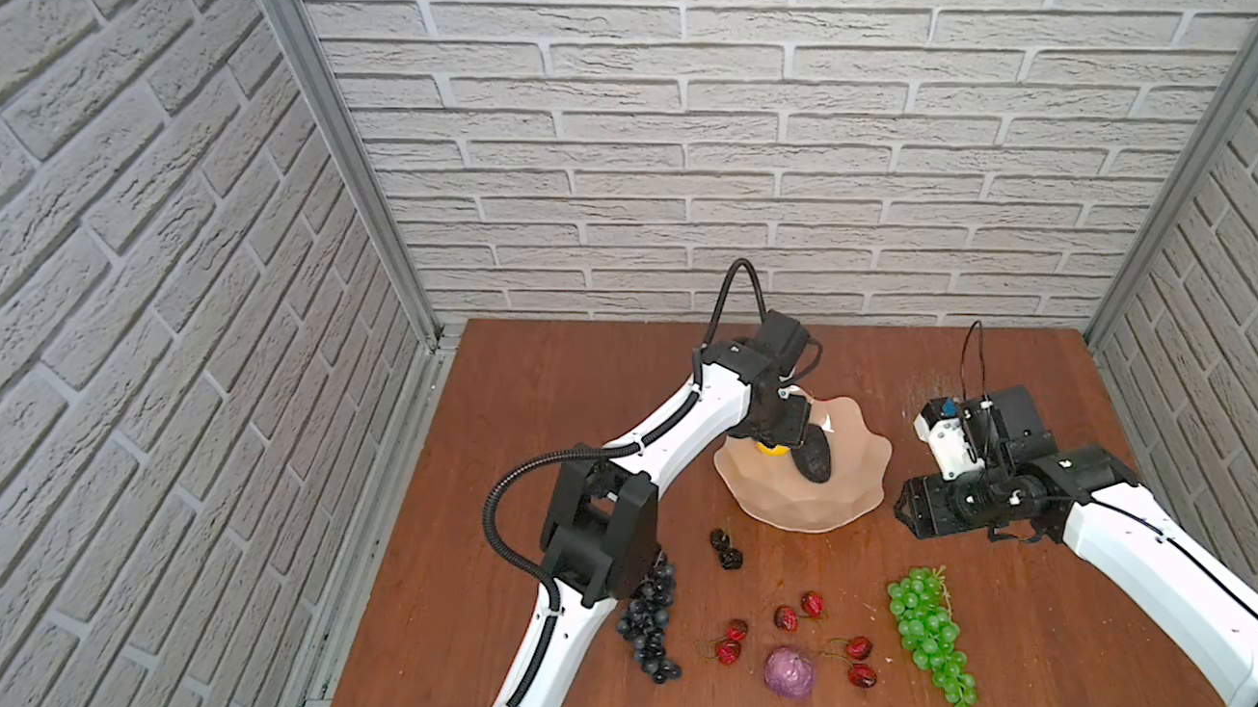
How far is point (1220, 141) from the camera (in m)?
0.968
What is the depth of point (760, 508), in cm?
99.2
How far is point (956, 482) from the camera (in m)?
0.742
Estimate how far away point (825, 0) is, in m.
0.860
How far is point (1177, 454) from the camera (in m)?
1.068
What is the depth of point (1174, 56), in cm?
92.1
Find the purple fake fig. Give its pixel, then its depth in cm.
(789, 673), 81.9 cm
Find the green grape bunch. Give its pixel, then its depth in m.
(922, 601), 0.884 m
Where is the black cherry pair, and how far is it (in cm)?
(729, 559), 94.1 cm
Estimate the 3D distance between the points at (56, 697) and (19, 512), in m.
0.159
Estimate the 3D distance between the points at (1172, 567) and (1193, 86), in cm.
77.0
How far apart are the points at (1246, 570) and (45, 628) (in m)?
1.275
